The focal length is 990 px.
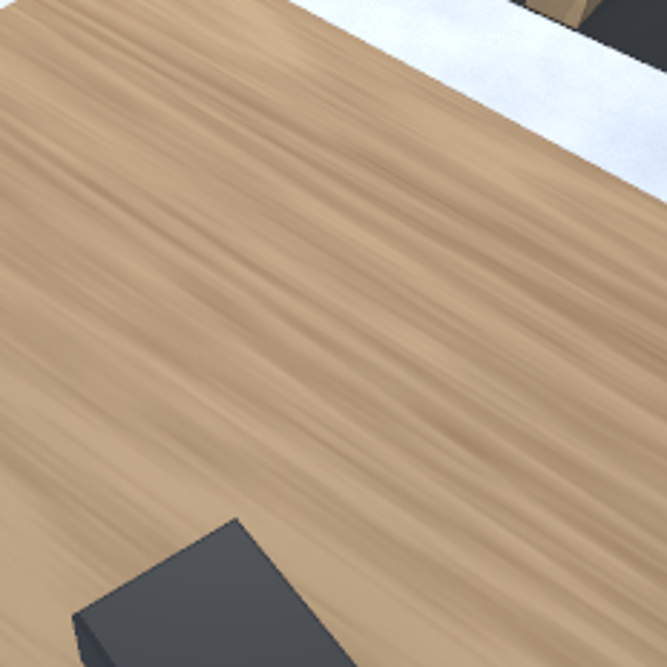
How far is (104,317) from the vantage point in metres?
0.23

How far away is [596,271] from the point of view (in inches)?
10.13

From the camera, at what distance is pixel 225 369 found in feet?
0.72

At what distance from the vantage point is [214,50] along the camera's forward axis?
29.5 centimetres

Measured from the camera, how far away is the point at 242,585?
16.3cm

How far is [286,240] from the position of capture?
250 millimetres
